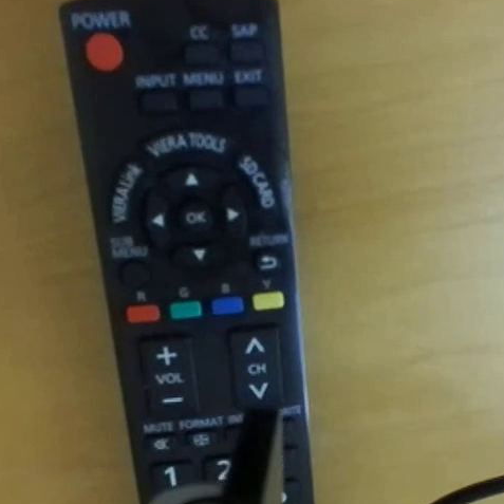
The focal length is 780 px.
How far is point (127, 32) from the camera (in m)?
0.175
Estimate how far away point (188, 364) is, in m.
0.201
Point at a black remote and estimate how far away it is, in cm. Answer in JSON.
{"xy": [202, 280], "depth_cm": 19.6}
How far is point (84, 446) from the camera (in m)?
0.234
